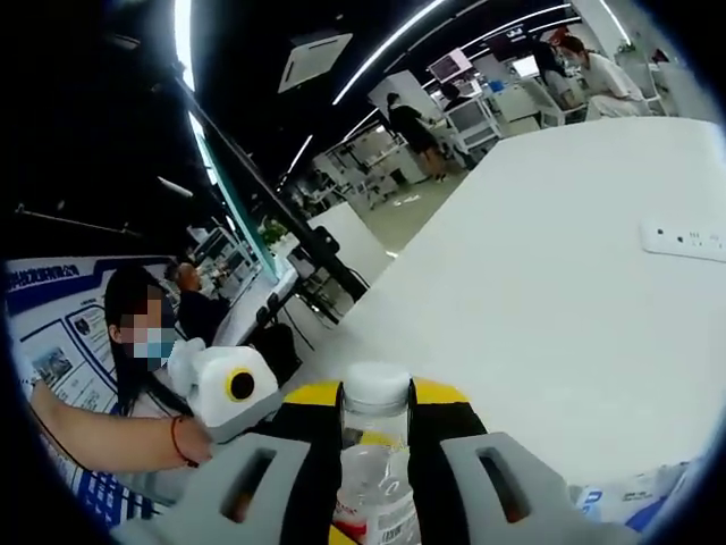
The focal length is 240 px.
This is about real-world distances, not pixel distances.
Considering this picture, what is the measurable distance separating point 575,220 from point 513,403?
0.850ft

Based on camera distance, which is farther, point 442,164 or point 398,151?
point 398,151

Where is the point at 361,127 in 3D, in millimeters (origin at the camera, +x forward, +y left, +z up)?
(4727, 307, 3400)

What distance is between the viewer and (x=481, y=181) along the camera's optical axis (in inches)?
20.77

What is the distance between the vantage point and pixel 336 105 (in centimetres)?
444.0

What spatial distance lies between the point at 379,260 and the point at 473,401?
5.858ft

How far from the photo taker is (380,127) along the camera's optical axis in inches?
184.58

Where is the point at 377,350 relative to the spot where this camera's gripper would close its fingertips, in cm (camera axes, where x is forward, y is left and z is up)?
(19.9, 0.8, -4.9)

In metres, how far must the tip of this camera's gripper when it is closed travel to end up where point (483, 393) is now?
0.117

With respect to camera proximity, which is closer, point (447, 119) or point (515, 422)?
point (515, 422)

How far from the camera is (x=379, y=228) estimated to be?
3435 mm

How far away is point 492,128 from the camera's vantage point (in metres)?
2.057

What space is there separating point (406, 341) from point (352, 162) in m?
5.315

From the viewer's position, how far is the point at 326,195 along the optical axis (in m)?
5.016

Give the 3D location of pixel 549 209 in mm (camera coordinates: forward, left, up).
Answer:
(292, -275, 105)

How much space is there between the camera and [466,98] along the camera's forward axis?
197.2cm

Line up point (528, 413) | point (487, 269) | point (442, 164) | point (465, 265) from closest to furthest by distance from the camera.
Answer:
1. point (528, 413)
2. point (487, 269)
3. point (465, 265)
4. point (442, 164)

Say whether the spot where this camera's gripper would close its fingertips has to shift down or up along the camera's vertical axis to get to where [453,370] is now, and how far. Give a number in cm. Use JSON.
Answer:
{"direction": "down", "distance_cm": 4.3}

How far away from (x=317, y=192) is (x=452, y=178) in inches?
120.99

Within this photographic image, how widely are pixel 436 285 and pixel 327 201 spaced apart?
5116 mm

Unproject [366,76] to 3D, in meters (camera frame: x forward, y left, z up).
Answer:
(4.027, 0.176, 4.525)

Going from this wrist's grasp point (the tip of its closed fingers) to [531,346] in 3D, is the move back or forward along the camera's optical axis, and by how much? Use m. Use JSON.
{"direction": "forward", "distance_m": 0.056}

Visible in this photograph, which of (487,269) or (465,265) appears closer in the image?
(487,269)

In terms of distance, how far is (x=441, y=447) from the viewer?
2.08 inches

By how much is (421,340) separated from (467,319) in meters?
0.064

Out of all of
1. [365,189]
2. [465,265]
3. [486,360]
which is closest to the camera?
[486,360]

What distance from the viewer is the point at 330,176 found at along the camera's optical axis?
4.954 meters
